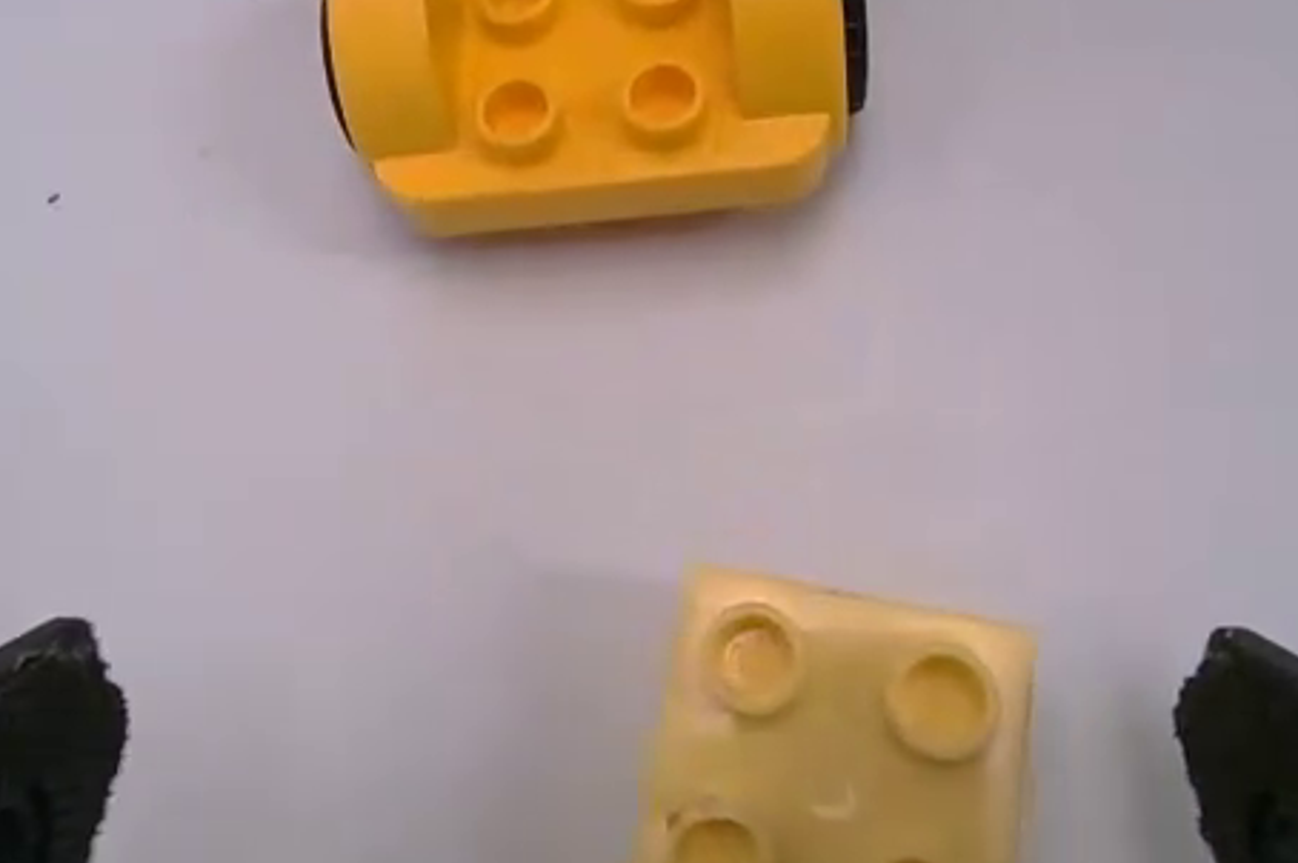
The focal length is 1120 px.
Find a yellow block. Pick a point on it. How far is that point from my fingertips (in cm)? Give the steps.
Where the fingertips would meet: pixel (644, 687), depth ≈ 9.5 cm
Yellow block: pixel (839, 755), depth ≈ 9.5 cm
Forward = object depth − fingertip depth = 9.5 − 9.5 = 0.0 cm
Right of the fingertips ≈ 1.7 cm
Down from the fingertips ≈ 0.6 cm
Straight-line distance = √(forward² + right² + down²) = √(0.0² + 1.7² + 0.6²) = 1.8 cm
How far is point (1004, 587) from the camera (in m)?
0.119
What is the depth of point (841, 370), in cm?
13.0
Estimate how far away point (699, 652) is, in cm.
10.1
